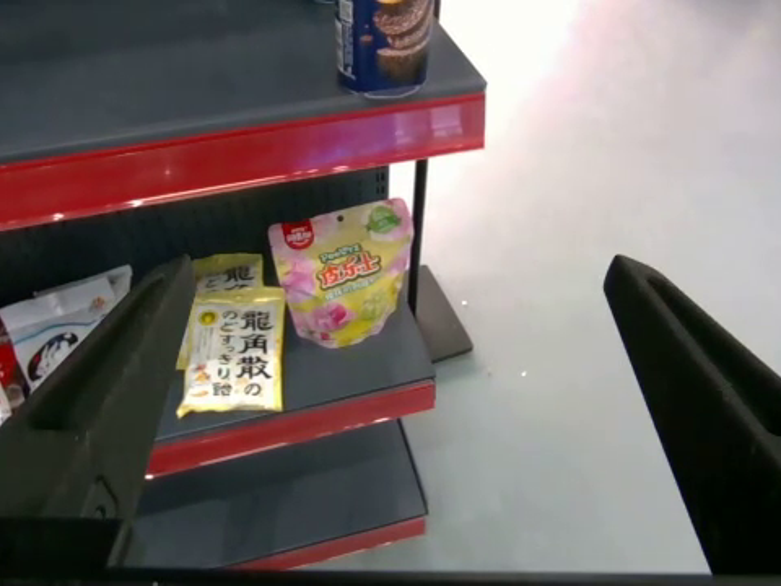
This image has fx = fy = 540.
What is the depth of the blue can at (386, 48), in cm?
37.4
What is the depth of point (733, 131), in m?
1.945
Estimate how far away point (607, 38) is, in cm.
228.6
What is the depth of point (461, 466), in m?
1.249
